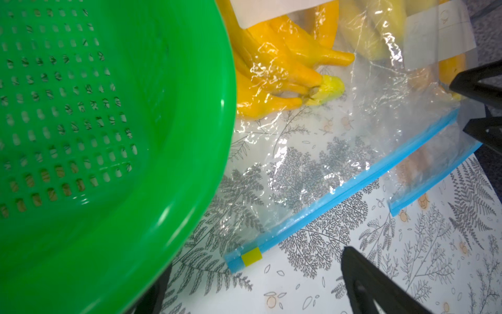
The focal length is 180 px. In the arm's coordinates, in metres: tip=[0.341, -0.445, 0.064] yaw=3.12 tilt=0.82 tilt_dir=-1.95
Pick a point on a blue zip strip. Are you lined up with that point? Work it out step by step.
Blue zip strip: pixel (269, 239)
Where the gripper would land if it went straight down: (233, 242)
Offset right in the picture ≈ 0.030 m
Offset up in the picture ≈ 0.002 m
Picture right, in the arm's axes = (cos(yaw), sin(yaw)) = (cos(3.12), sin(3.12)) = (-1.000, 0.022)
Picture up, in the arm's axes = (-sin(yaw), cos(yaw)) = (-0.022, -1.000)
Move = offset right * picture right + offset up * picture up = 0.030 * (-1.000, 0.022) + 0.002 * (-0.022, -1.000) = (-0.030, -0.001) m
New position = tip + move = (0.341, -0.445) + (-0.030, -0.001) = (0.311, -0.446) m
Distance to move = sqrt((-0.030)^2 + (-0.001)^2) = 0.030 m
Lined up (within 0.02 m)? 0.030 >= 0.02, so no
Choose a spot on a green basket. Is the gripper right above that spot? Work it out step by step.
Green basket: pixel (117, 75)
Where the gripper would land if it went straight down: (233, 242)
Offset right in the picture ≈ -0.092 m
Offset up in the picture ≈ 0.110 m
Picture right, in the arm's axes = (cos(yaw), sin(yaw)) = (cos(3.12), sin(3.12)) = (-1.000, 0.022)
Picture up, in the arm's axes = (-sin(yaw), cos(yaw)) = (-0.022, -1.000)
Move = offset right * picture right + offset up * picture up = -0.092 * (-1.000, 0.022) + 0.110 * (-0.022, -1.000) = (0.090, -0.112) m
New position = tip + move = (0.341, -0.445) + (0.090, -0.112) = (0.431, -0.557) m
Distance to move = sqrt(0.090^2 + (-0.112)^2) = 0.144 m
Lined up (within 0.02 m)? 0.144 >= 0.02, so no
